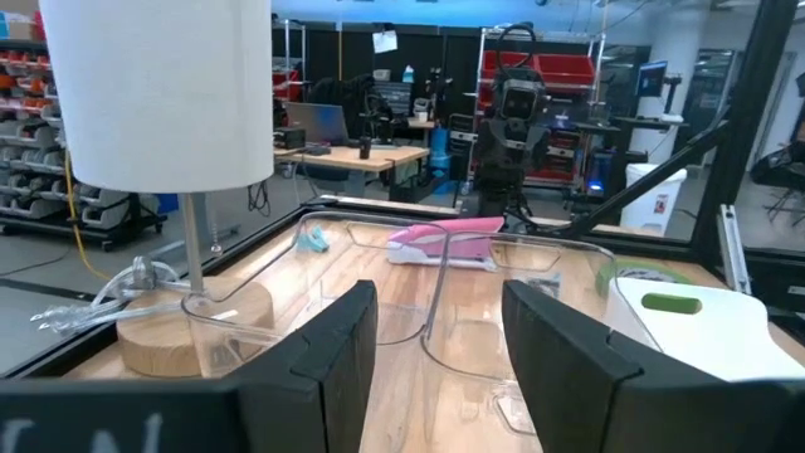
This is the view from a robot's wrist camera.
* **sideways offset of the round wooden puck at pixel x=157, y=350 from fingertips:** Left: 22.8 centimeters
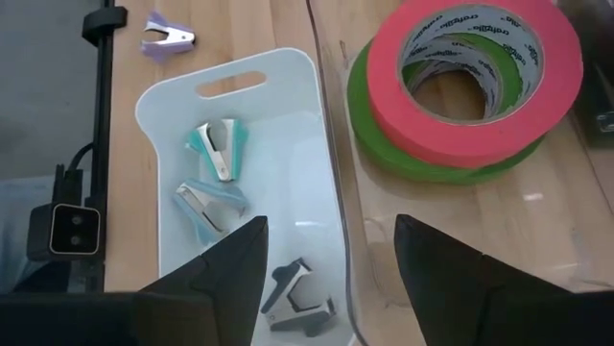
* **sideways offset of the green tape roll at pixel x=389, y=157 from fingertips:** Right: 4.6 centimeters
